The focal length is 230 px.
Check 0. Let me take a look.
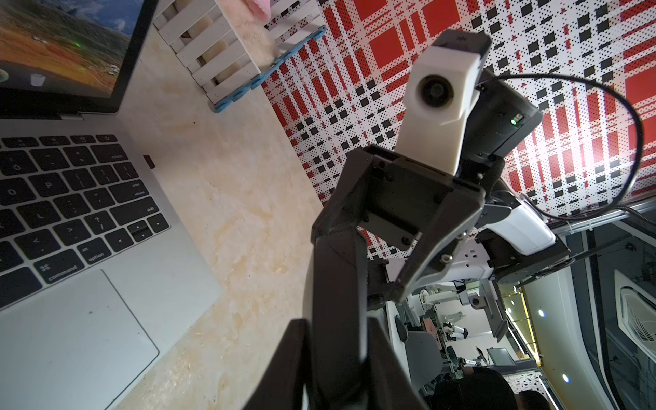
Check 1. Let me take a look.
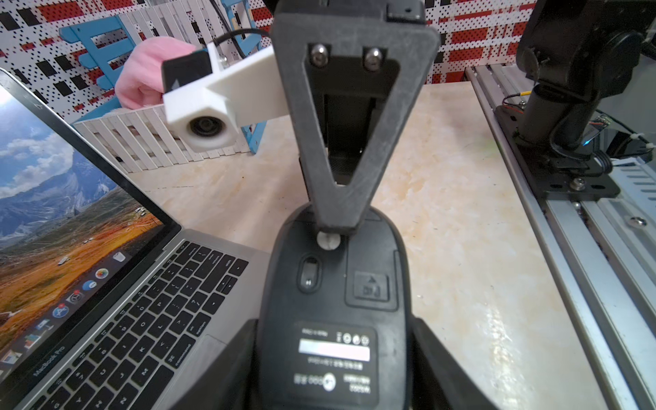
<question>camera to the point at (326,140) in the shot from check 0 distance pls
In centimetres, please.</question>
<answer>approximately 70.6 cm</answer>
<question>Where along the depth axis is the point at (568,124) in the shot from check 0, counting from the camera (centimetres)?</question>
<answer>approximately 60.2 cm</answer>
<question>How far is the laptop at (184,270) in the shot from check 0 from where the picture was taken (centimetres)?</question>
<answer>approximately 24.4 cm</answer>
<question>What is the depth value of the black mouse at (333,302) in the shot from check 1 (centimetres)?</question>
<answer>approximately 8.1 cm</answer>
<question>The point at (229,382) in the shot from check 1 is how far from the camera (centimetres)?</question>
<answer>approximately 6.1 cm</answer>
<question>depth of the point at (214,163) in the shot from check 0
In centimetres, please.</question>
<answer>approximately 35.4 cm</answer>
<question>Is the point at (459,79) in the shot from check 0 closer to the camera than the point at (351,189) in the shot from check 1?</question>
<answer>no</answer>
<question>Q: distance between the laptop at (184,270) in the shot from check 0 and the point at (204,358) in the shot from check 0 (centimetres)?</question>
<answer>approximately 8.8 cm</answer>
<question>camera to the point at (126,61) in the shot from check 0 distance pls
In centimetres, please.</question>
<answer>approximately 20.9 cm</answer>
